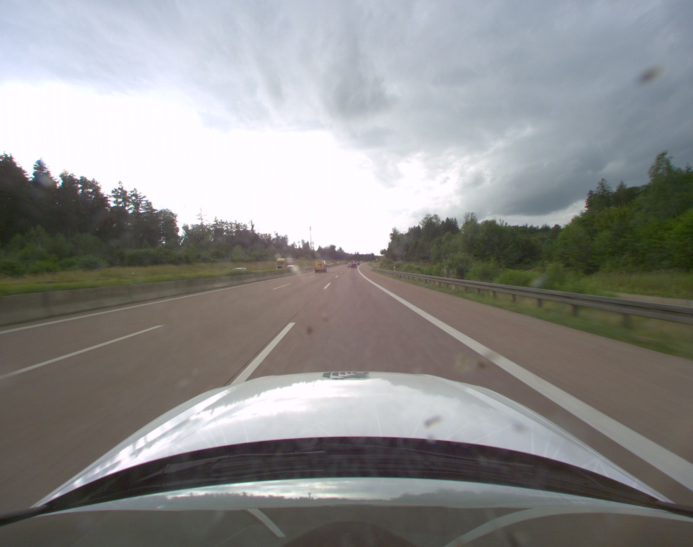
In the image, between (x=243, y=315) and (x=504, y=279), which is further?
(x=504, y=279)

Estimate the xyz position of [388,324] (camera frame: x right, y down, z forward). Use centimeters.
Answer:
(105, 127, 726)

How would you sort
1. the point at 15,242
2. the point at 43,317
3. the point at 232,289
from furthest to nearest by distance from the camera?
the point at 15,242 > the point at 232,289 > the point at 43,317

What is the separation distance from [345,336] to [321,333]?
2.02ft

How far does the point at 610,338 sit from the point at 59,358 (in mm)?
10173

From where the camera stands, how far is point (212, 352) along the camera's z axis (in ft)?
16.7

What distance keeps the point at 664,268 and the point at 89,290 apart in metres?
45.4

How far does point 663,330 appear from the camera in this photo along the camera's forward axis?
555 centimetres

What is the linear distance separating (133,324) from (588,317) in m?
11.8

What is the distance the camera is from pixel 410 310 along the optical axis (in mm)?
9447

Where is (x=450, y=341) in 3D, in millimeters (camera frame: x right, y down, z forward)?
(2024, 1310, 5680)

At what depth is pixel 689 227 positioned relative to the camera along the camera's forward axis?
2814cm

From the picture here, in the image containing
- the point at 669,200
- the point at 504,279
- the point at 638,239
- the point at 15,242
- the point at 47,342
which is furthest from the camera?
the point at 15,242

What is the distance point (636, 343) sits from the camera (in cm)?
531

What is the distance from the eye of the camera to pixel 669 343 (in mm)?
4980

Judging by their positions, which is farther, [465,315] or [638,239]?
[638,239]

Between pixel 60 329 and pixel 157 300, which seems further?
pixel 157 300

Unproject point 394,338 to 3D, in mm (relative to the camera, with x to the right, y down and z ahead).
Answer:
(977, 1319, 5965)

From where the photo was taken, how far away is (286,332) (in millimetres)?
6611

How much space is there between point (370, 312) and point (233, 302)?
248 inches

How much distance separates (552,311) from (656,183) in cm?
4684

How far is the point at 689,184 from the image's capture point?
35.2m

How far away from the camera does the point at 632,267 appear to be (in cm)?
3258
